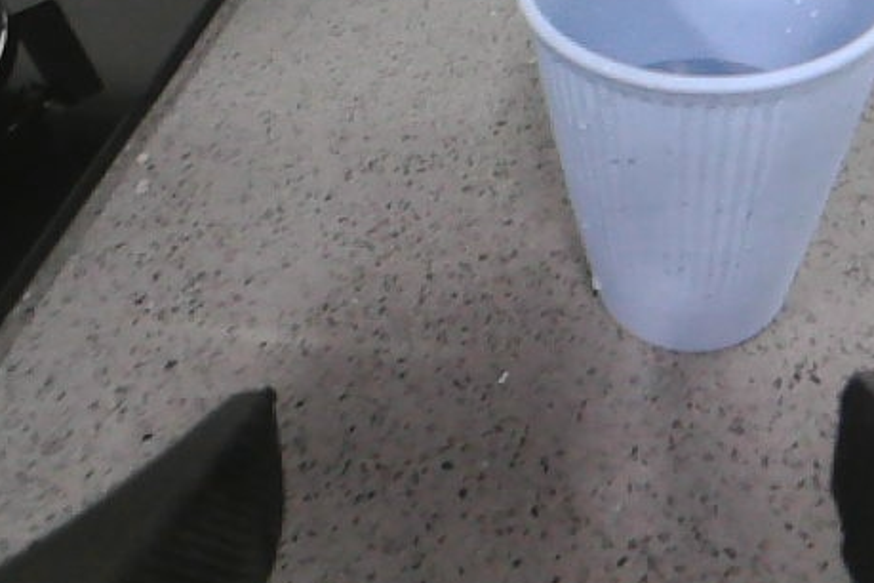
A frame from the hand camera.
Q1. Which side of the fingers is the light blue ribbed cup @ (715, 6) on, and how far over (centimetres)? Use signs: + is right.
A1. 4.1

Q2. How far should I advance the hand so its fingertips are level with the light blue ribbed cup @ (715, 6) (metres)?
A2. 0.145

